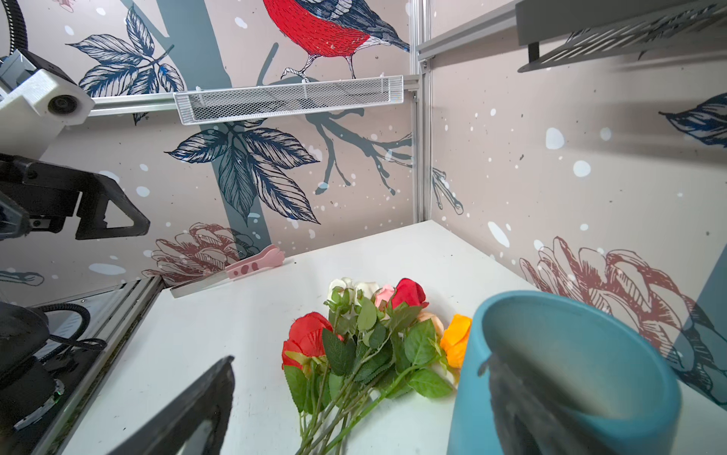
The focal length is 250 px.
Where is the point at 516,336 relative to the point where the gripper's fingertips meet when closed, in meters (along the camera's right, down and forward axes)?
(0.086, 0.008, 0.047)

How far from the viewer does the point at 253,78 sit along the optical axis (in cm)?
56.9

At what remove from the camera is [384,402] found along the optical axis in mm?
311

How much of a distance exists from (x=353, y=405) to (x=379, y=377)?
41 millimetres

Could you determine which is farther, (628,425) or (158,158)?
(158,158)

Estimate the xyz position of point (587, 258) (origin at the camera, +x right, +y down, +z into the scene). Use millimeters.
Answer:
(346, 50, 391)

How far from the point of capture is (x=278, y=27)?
0.55 metres

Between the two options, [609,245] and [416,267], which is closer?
[609,245]

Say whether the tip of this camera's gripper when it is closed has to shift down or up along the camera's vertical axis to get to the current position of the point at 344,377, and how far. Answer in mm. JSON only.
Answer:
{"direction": "down", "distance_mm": 132}

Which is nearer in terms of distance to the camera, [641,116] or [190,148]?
[641,116]

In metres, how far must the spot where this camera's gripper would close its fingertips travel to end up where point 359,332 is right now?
0.30

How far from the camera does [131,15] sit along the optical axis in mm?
480

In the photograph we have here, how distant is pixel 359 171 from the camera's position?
28.16 inches

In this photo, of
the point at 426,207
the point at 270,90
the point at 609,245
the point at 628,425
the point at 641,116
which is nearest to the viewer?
the point at 628,425

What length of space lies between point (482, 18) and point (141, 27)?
0.63 meters

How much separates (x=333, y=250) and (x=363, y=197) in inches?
7.09

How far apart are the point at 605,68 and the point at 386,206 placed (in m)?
0.53

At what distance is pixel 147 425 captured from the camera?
2.49 inches

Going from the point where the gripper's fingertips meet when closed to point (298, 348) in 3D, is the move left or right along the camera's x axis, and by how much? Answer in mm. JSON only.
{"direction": "left", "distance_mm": 84}

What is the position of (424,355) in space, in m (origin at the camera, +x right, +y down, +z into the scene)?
(0.080, 0.159, 0.330)

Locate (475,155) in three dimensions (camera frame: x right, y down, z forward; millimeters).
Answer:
(253, -142, 570)

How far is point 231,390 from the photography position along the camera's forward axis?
0.09 m

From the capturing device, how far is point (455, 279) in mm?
506

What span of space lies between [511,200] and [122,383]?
710 millimetres

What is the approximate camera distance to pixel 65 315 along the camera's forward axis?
1.708 feet

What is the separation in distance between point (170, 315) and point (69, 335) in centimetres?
16.8

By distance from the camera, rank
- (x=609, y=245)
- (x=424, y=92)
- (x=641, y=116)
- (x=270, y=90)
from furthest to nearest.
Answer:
(x=424, y=92), (x=270, y=90), (x=609, y=245), (x=641, y=116)
